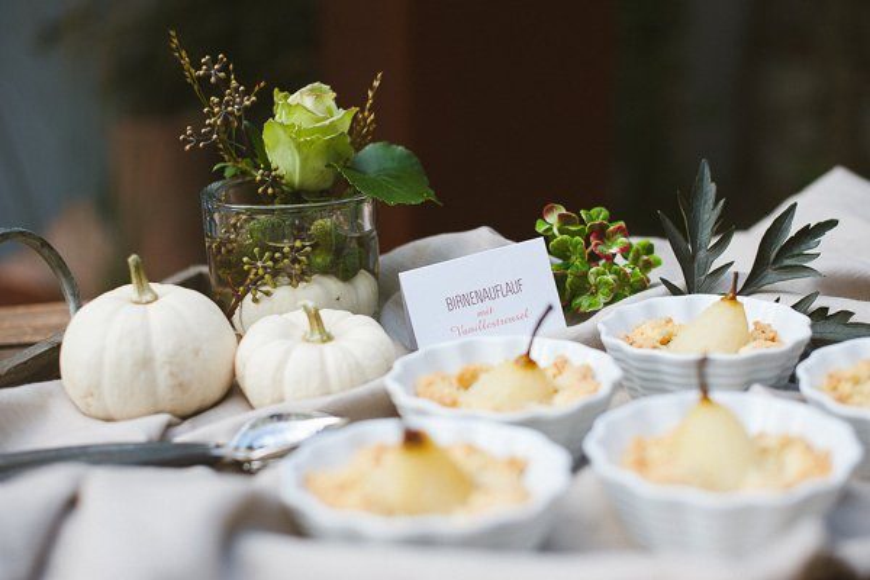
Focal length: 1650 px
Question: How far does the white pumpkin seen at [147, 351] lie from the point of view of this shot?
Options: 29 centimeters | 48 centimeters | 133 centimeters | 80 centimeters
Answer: 80 centimeters

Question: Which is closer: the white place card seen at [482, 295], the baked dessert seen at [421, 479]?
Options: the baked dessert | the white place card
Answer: the baked dessert

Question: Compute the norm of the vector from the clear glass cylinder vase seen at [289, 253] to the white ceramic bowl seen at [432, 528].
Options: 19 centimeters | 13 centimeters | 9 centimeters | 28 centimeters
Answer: 28 centimeters

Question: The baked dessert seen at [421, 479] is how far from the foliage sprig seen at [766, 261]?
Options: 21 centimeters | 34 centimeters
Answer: 34 centimeters

